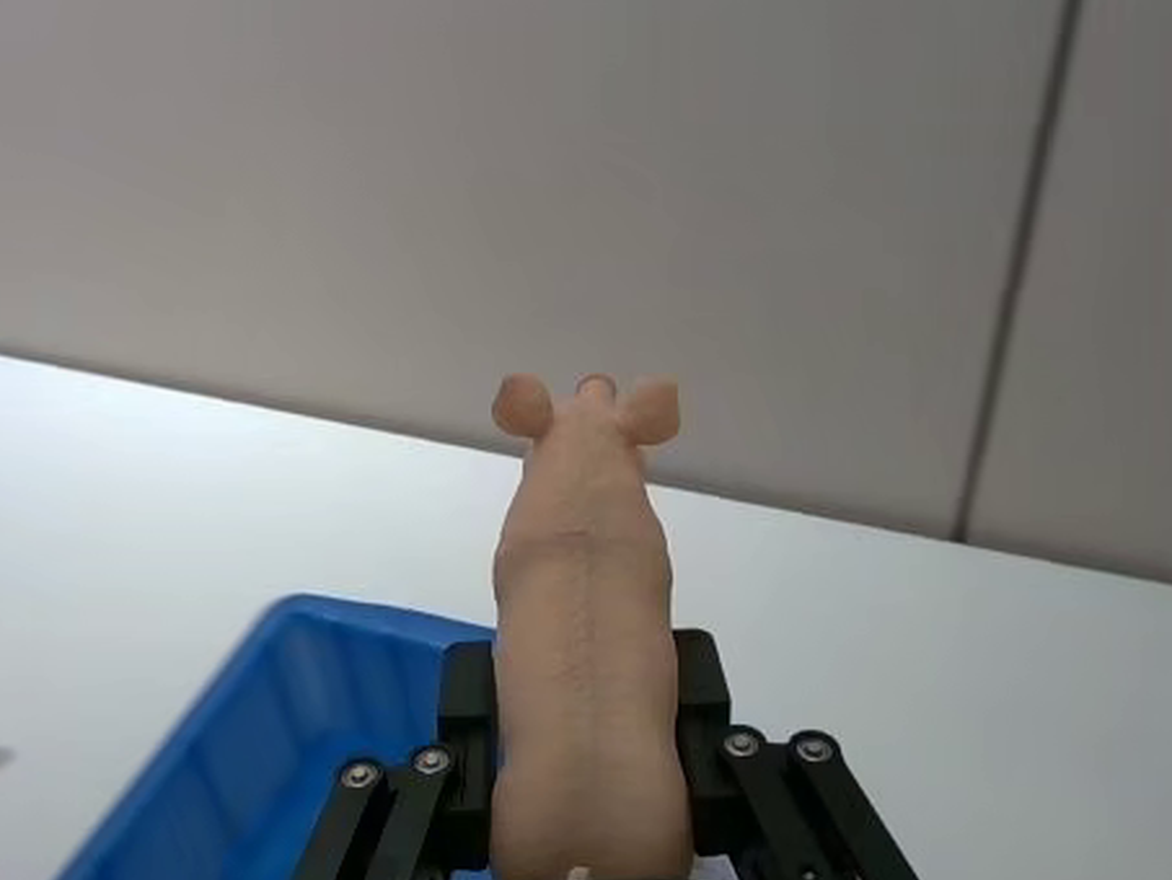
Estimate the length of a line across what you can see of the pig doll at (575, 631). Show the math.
Actual size ≈ 2.7 cm
Edges: (498, 631), (671, 631)
Apparent size = 671 - 498 = 173 px
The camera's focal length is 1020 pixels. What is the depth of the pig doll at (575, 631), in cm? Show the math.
Depth = focal length × actual size / apparent size = 1020 × 2.7 / 173 = 15.9 cm
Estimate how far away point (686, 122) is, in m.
0.44
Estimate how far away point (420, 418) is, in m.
0.60
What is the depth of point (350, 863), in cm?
13.3
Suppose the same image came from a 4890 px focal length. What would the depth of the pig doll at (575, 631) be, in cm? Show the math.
Depth = focal length × actual size / apparent size = 4890 × 2.7 / 173 = 76.3 cm
